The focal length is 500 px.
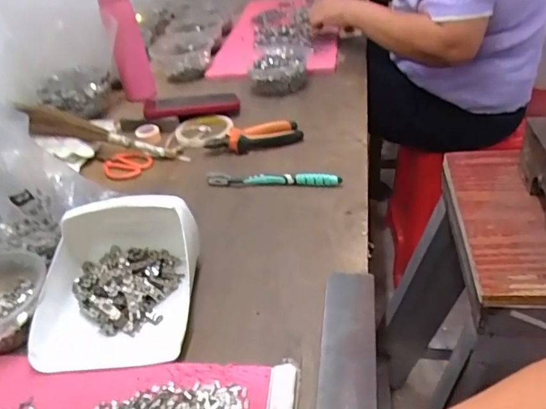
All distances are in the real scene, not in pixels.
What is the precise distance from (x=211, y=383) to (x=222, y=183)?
0.325 m

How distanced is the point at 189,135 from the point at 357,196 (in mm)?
342

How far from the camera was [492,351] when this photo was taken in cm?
57.8

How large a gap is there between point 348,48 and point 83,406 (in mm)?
930

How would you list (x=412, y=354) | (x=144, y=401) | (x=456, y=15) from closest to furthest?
(x=144, y=401) < (x=456, y=15) < (x=412, y=354)

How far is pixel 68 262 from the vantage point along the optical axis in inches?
21.64

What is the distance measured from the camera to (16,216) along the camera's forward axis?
55.4 cm

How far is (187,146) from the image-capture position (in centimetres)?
82.3

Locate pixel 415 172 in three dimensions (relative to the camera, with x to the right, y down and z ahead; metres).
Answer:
(0.386, -0.087, 1.351)

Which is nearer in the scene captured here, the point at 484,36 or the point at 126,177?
the point at 126,177

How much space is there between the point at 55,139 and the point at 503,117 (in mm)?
942

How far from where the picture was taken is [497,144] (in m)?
1.203

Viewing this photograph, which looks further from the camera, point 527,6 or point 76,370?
point 527,6

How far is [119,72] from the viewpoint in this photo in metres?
0.962

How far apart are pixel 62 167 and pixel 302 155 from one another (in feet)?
1.104

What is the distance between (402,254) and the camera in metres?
1.445

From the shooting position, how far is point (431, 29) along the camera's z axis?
94.7 cm

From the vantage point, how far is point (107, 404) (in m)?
0.426

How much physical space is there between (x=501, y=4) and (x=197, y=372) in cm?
90.4

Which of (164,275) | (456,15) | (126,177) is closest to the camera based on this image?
(164,275)

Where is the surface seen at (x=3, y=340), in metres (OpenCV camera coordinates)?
(-0.258, 0.130, 0.479)

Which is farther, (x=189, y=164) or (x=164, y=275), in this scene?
(x=189, y=164)

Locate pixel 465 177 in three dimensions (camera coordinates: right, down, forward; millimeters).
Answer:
(274, -38, 711)
